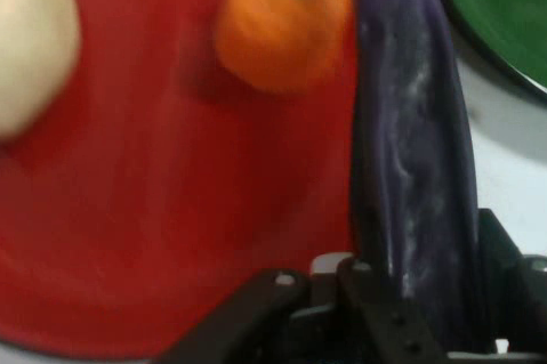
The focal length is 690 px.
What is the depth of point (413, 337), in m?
0.105
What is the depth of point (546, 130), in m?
0.316
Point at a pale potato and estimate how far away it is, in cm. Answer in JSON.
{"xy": [11, 35], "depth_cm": 26.3}
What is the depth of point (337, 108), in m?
0.315
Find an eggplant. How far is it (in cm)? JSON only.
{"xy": [412, 185], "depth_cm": 15.6}
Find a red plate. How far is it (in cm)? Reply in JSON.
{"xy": [166, 182], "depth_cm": 30.4}
